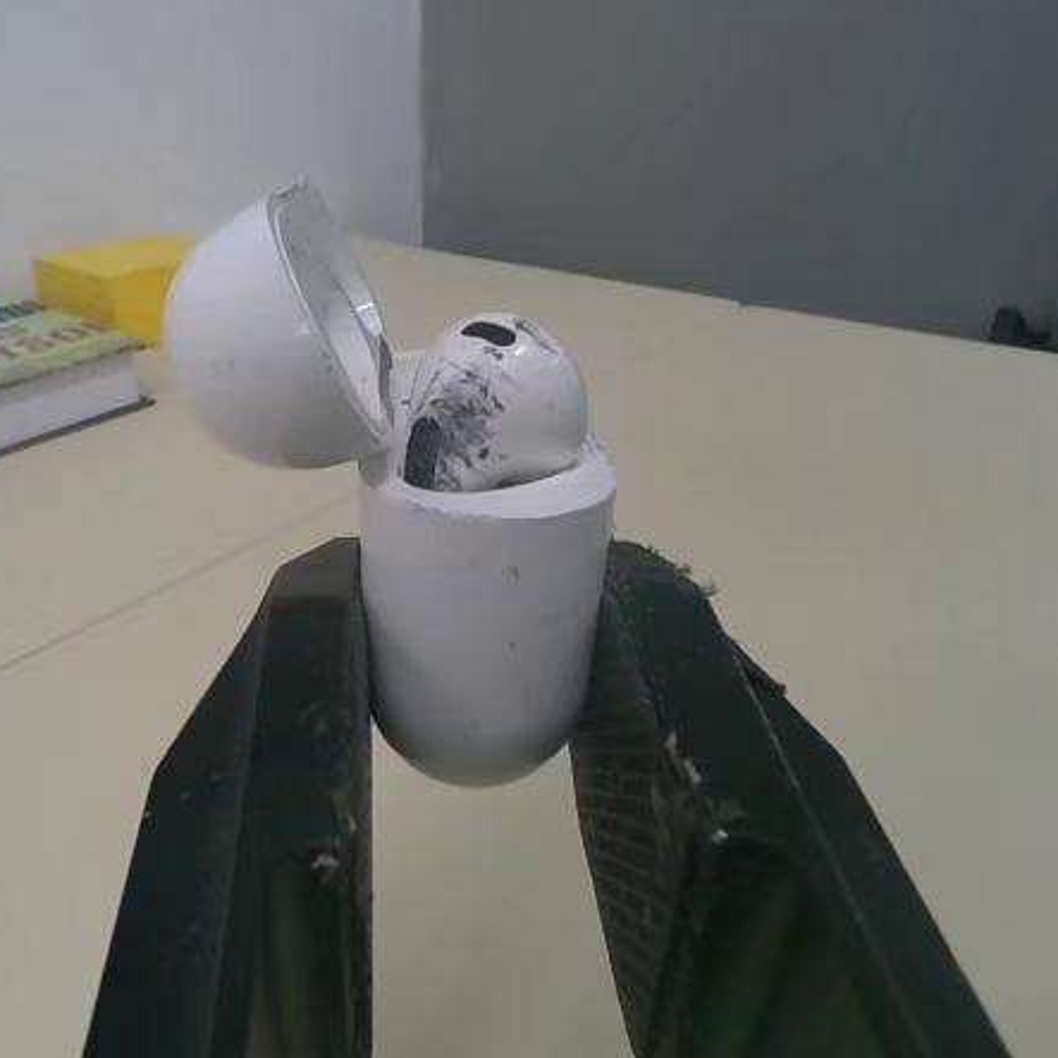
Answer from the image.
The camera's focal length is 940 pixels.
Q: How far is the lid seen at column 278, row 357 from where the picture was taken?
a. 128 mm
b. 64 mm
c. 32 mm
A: b.
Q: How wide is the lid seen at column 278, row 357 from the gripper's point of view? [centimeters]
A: 1.7 cm
